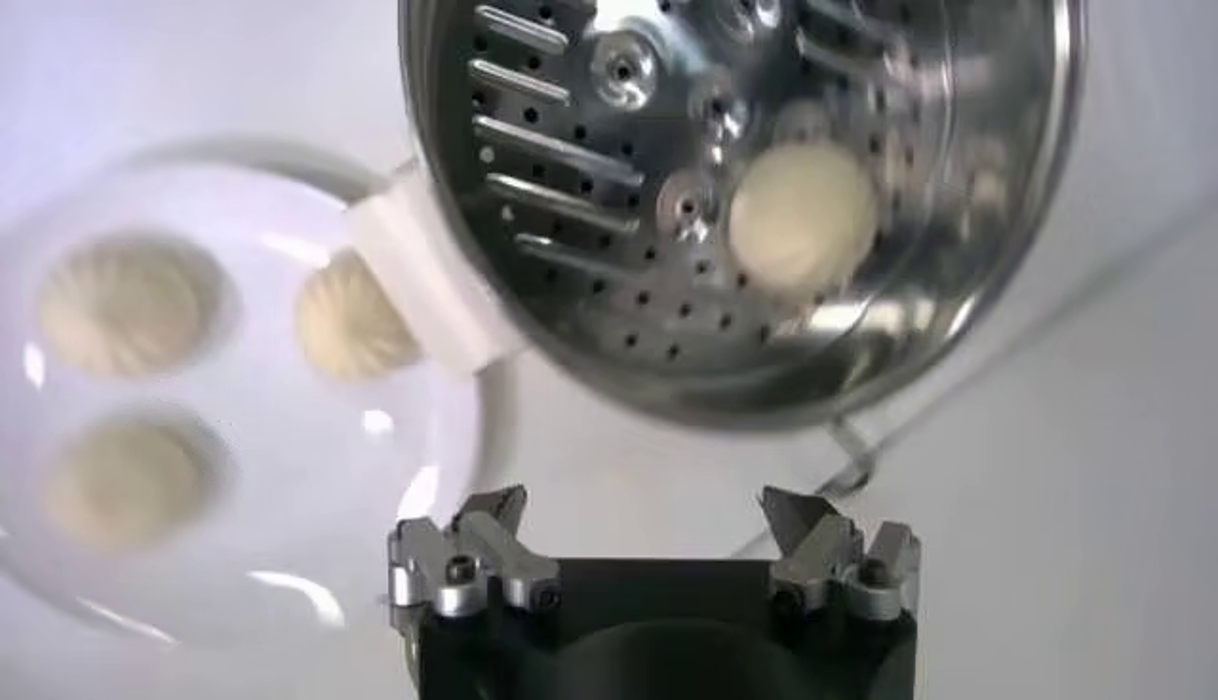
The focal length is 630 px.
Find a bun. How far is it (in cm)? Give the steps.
Pixel: (804, 215)
Endpoints: (748, 271), (857, 162)
Apparent span = √((857 − 748)² + (271 − 162)²) = 154 px
Real span ≈ 7.2 cm
Depth = focal length × real span ÷ apparent span = 630 × 7.2 ÷ 154 = 29.5 cm
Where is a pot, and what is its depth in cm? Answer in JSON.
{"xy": [573, 288], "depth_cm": 31.4}
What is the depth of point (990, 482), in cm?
59.7
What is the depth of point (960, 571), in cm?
60.7
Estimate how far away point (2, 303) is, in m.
0.355
